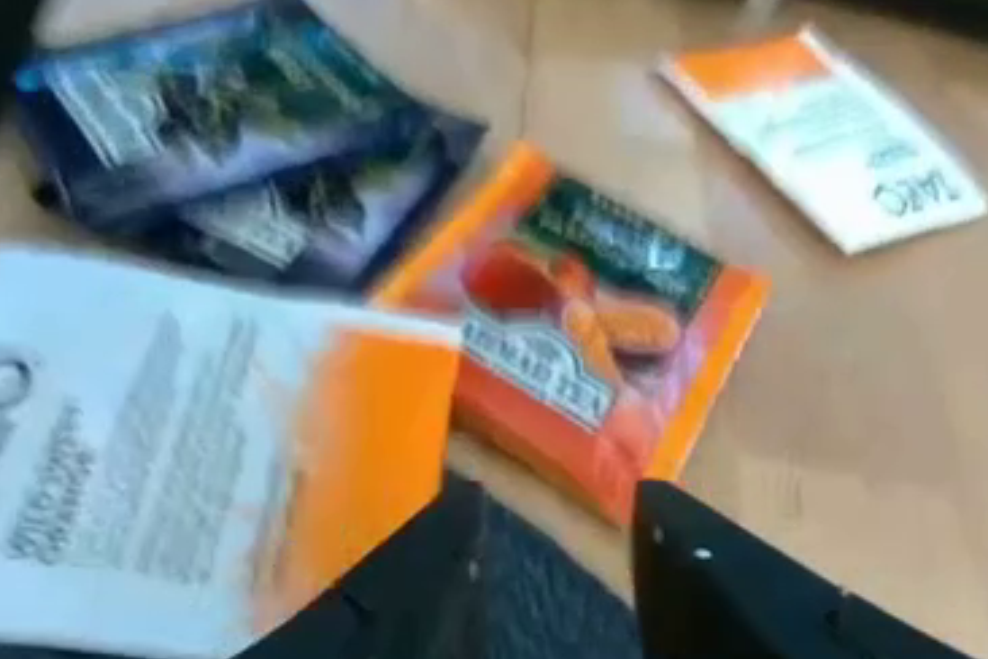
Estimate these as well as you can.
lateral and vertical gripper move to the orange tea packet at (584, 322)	right by 1.1 centimetres and up by 0.6 centimetres
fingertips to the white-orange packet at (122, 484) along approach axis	1.8 centimetres
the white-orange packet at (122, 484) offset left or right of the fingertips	left by 6.2 centimetres
